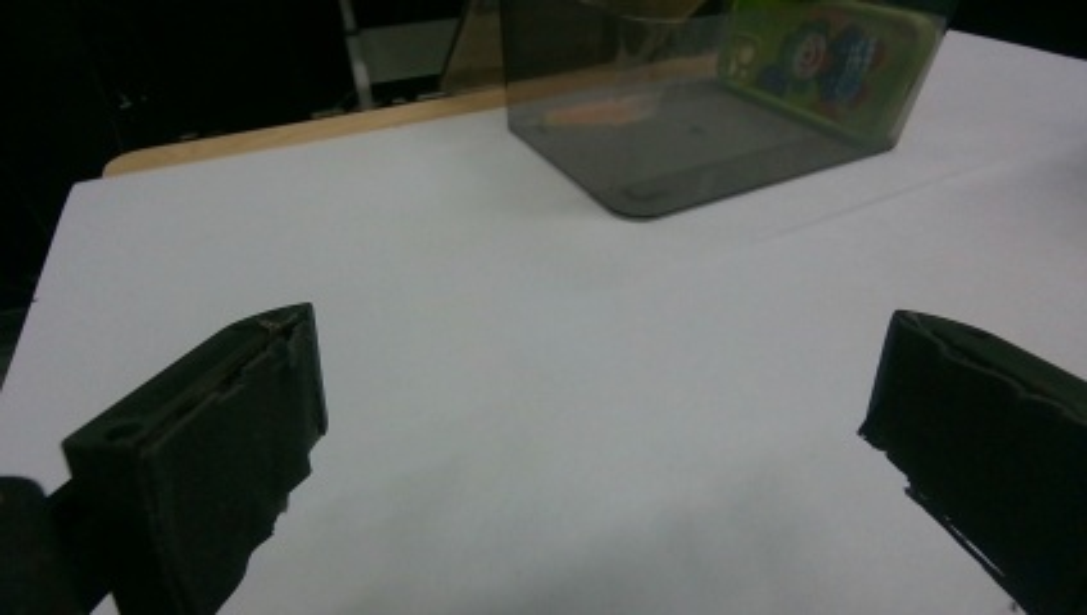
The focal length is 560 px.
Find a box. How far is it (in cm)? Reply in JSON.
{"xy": [685, 101], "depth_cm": 26.0}
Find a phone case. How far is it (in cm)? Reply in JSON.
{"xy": [824, 57], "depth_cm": 28.6}
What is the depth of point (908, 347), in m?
0.080
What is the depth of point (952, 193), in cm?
32.1
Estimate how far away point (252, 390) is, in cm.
7.0
